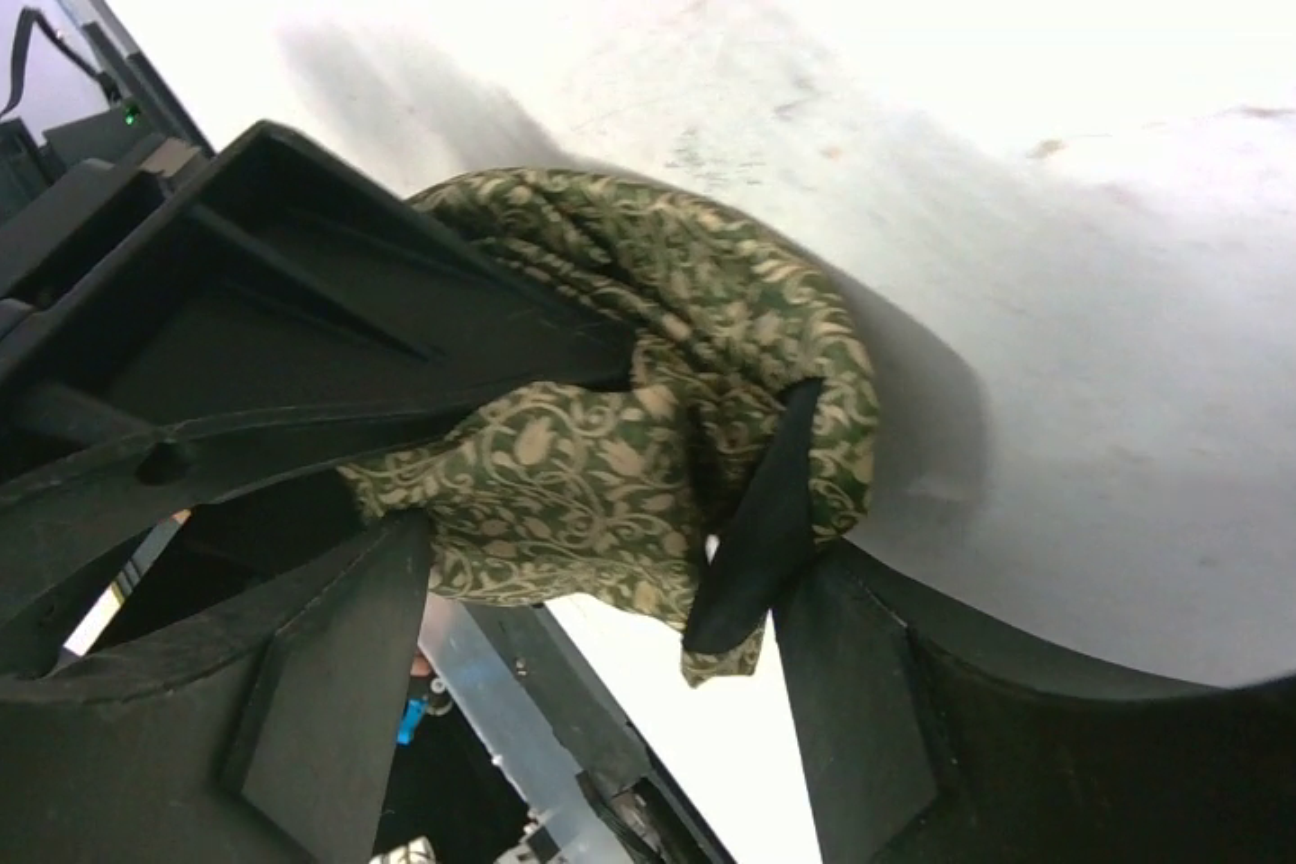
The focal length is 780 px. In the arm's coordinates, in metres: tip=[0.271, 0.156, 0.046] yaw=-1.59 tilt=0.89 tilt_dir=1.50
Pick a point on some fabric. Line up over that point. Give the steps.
Fabric: at (580, 486)
Where the gripper would land: (593, 526)
Error right in the image ~ 0.003 m
Error up in the image ~ 0.018 m
Image right, in the arm's axes = (cos(yaw), sin(yaw)) = (cos(-1.59), sin(-1.59)) = (-0.019, -1.000)
Image up, in the arm's axes = (-sin(yaw), cos(yaw)) = (1.000, -0.019)
Move = error right * image right + error up * image up = 0.003 * (-0.019, -1.000) + 0.018 * (1.000, -0.019) = (0.018, -0.003) m
New position = tip + move = (0.271, 0.156) + (0.018, -0.003) = (0.289, 0.153) m
Distance to move = sqrt(0.018**2 + (-0.003)**2) = 0.018 m
Lined up to begin with (within 0.02 m)? 0.018 < 0.02, so yes
